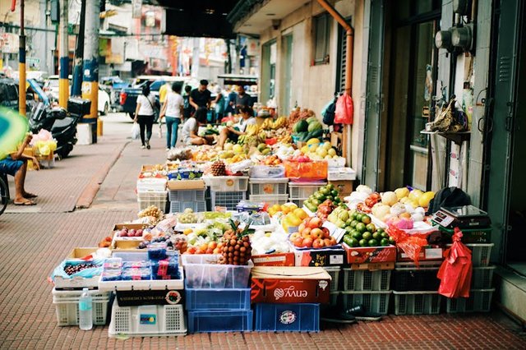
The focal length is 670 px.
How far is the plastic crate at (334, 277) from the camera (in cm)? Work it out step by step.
Endpoints: (330, 266), (338, 291)
Actual size ≈ 24.8 cm
Apparent size = √((338 − 330)² + (291 − 266)²) = 26 px
Distance from the camera = focal length × actual size / apparent size = 670 × 24.8 / 26 = 639.1 cm
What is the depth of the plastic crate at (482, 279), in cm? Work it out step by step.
Endpoints: (471, 277), (493, 277)
Actual size ≈ 21.5 cm
Apparent size = 493 − 471 = 22 px
Distance from the camera = focal length × actual size / apparent size = 670 × 21.5 / 22 = 654.8 cm
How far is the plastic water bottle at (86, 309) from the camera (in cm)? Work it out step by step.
Endpoints: (85, 288), (86, 330)
Actual size ≈ 38.0 cm
Apparent size = √((86 − 85)² + (330 − 288)²) = 42 px
Distance from the camera = focal length × actual size / apparent size = 670 × 38.0 / 42 = 606.2 cm
